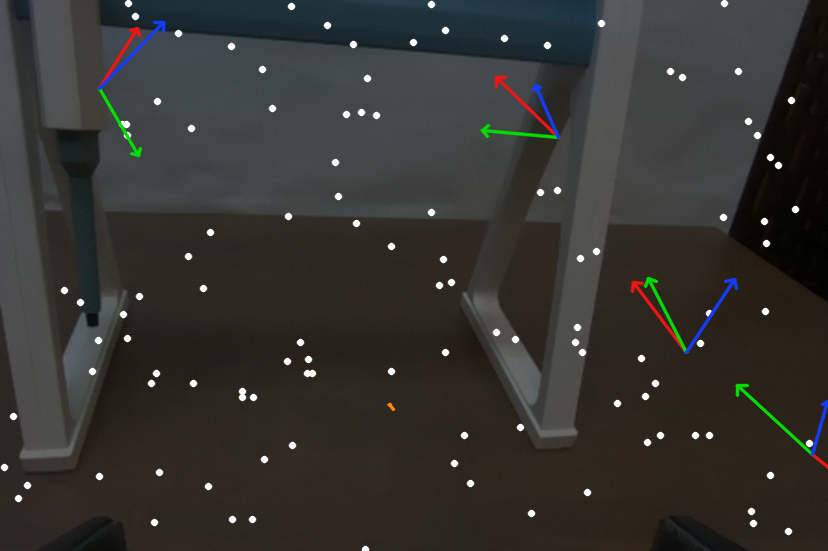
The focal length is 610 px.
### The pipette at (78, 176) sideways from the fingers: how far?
left by 5.4 inches

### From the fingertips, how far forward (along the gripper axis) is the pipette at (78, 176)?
7.4 inches

